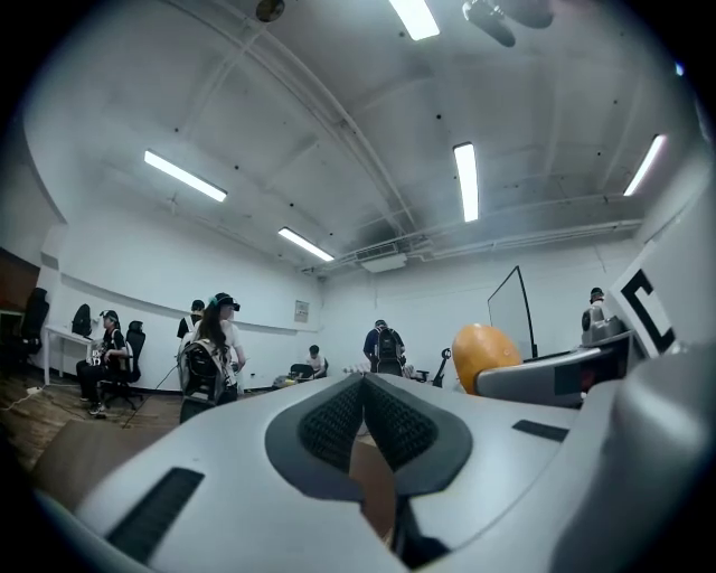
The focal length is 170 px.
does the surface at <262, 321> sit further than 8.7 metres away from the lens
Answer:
No.
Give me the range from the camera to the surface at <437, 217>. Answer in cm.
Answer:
336.1
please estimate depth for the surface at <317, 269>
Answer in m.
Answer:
4.725
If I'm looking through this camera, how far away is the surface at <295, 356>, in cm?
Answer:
423.9
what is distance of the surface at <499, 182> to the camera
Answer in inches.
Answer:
89.6
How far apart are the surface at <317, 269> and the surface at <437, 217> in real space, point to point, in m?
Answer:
3.380
